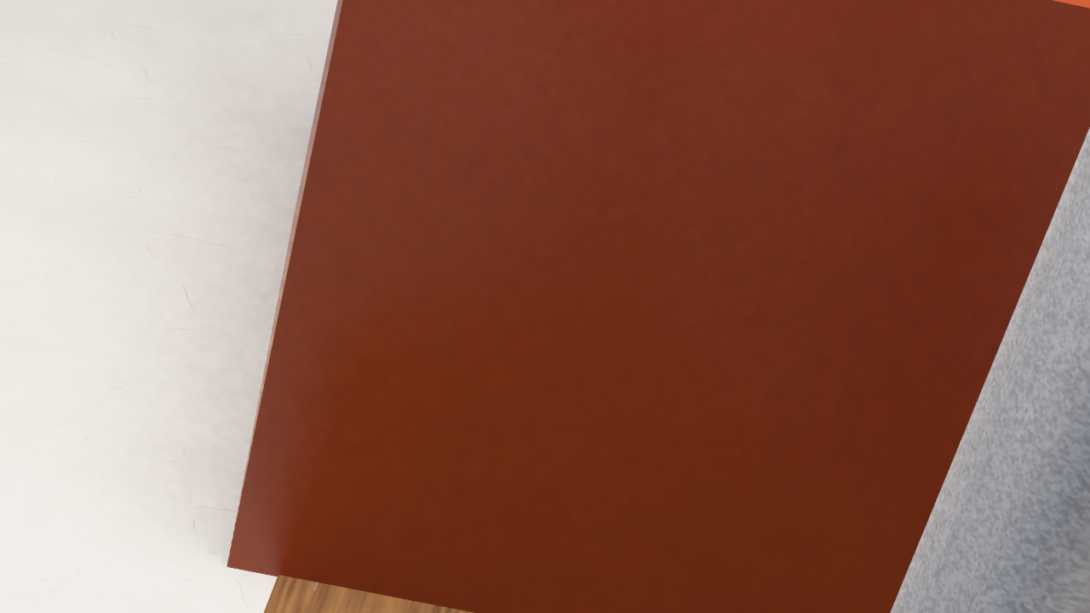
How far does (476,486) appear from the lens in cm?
98.5

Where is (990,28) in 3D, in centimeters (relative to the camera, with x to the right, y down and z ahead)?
(12.0, -7.5, 92.3)

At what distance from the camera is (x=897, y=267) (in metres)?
0.954

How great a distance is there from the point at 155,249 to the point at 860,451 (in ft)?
0.996

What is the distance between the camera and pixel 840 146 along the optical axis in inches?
36.94

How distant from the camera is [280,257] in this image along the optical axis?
1.191 metres

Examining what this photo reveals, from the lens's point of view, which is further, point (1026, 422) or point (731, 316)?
point (731, 316)

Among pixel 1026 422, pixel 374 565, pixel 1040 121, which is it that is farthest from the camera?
pixel 374 565

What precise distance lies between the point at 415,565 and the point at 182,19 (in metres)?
0.432

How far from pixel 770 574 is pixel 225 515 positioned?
163 mm

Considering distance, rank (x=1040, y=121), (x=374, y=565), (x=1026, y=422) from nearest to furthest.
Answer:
(x=1026, y=422) < (x=1040, y=121) < (x=374, y=565)

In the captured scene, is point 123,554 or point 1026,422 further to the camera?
point 123,554

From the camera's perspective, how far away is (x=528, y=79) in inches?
36.65

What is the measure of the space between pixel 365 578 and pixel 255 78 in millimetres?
377

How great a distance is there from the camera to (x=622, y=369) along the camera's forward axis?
0.968 metres

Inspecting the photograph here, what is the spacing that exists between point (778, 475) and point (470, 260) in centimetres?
11.0

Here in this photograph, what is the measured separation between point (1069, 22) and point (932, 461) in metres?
0.137

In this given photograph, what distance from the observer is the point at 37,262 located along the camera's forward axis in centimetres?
114.7

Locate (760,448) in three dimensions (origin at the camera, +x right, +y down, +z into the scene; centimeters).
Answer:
(6.1, 4.0, 97.8)

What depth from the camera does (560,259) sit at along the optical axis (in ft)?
3.129

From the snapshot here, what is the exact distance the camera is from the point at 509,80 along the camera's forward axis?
931 mm

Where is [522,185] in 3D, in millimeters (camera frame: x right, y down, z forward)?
(-6, -33, 944)
